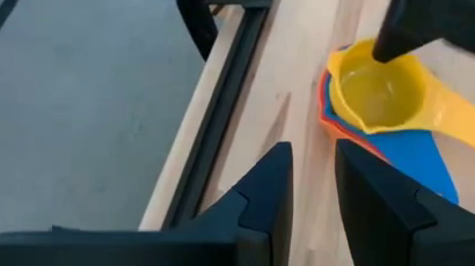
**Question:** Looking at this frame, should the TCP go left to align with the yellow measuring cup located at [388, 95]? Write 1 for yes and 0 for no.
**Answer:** 0

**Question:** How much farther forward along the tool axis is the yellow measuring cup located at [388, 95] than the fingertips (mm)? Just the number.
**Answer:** 206

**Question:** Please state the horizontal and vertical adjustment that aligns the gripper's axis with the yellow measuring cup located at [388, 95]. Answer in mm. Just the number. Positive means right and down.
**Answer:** (84, 58)

